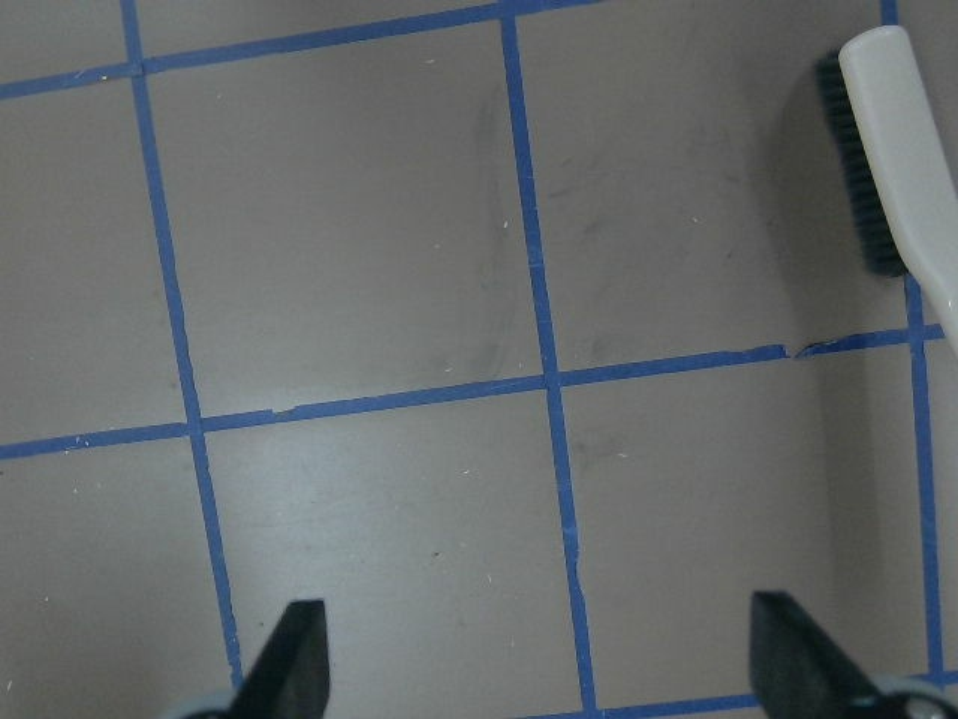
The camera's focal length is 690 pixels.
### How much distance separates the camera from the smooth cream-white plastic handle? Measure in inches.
15.3 in

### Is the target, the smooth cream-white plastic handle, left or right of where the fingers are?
Right

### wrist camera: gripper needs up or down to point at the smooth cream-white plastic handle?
Up

